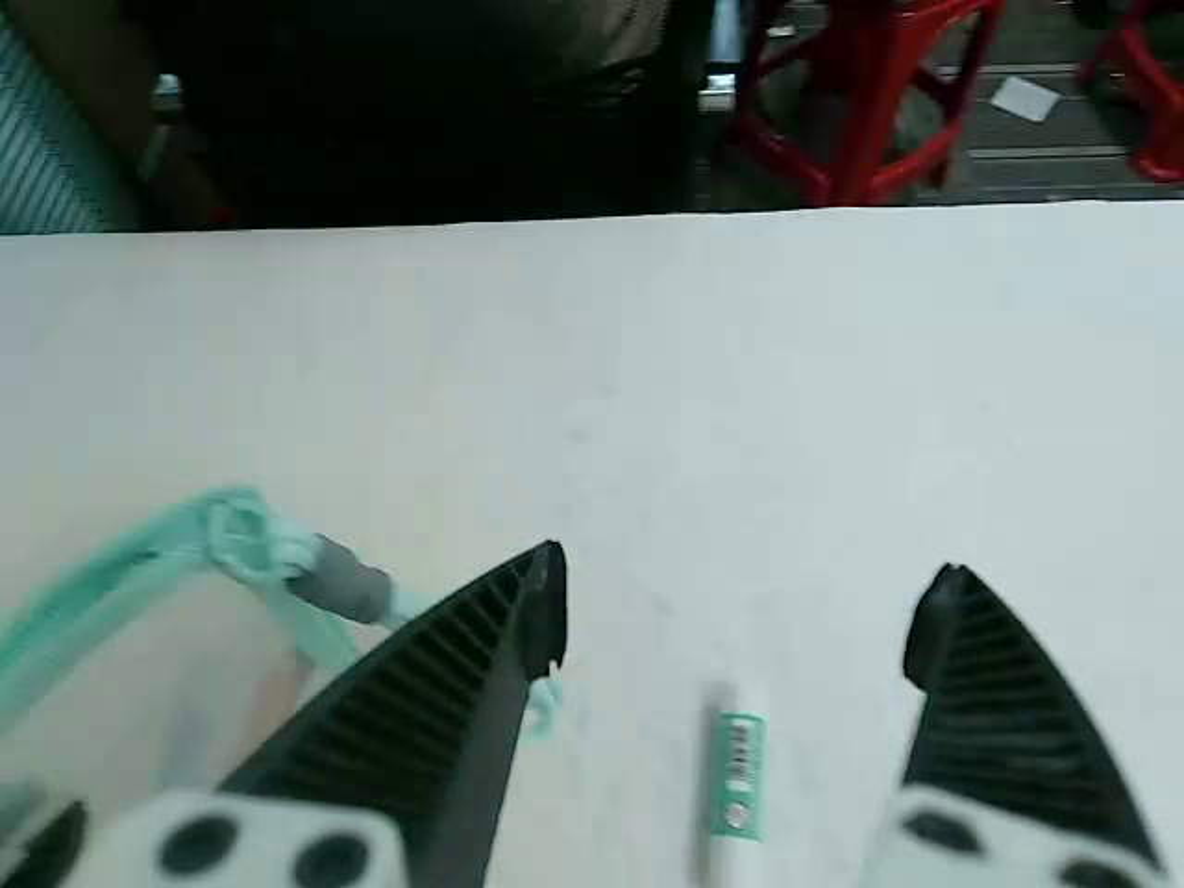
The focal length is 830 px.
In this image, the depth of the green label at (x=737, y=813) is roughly 337 mm.
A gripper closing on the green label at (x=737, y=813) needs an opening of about 19 mm.
